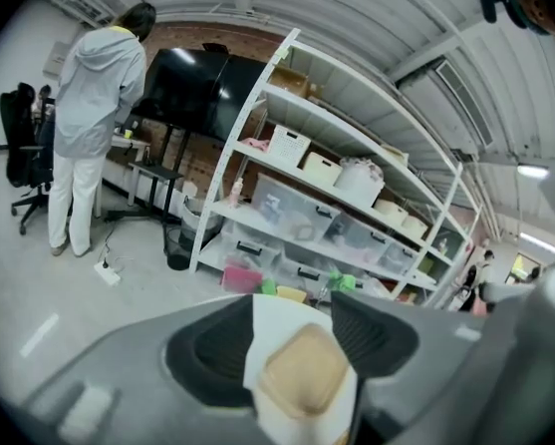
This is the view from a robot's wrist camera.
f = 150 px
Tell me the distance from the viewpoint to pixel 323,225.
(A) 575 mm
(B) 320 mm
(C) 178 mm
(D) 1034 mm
(D)
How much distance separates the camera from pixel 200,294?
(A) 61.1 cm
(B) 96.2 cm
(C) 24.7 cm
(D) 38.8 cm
(B)
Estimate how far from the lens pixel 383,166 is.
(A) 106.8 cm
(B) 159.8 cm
(A)
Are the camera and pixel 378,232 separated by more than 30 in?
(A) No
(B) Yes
(B)
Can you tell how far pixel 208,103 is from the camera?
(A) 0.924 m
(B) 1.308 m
(A)
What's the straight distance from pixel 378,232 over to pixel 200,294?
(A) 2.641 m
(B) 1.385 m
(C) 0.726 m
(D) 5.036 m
(B)
